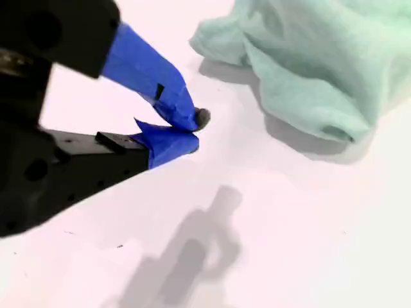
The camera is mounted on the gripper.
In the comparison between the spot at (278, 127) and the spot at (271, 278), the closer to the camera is the spot at (271, 278).
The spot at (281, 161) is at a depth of 5.5 inches.
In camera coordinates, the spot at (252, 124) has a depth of 6.3 inches.
